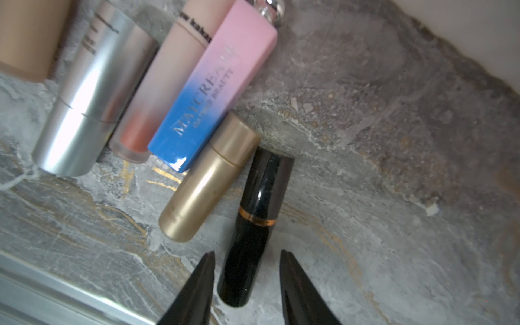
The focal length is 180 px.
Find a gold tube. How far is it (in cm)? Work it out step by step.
Location: (207, 180)
Edge pixels: (168, 237), (246, 124)
Size in the image = √((246 - 168)² + (237 - 124)²) = 137 px
True size ≈ 6.4 cm
Depth = focal length · true size / size in the image = 180 · 6.4 / 137 = 8.4 cm
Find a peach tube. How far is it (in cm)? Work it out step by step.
Location: (169, 84)
Edge pixels: (151, 64), (185, 82)
Size in the image = √((185 - 151)² + (82 - 64)²) = 38 px
True size ≈ 1.7 cm
Depth = focal length · true size / size in the image = 180 · 1.7 / 38 = 8.1 cm
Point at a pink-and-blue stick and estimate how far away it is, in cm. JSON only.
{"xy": [213, 92], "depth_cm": 7.7}
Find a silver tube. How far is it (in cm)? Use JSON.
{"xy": [89, 92], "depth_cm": 8.0}
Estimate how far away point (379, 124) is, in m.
0.09
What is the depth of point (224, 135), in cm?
8.2
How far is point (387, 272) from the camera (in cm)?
10.8
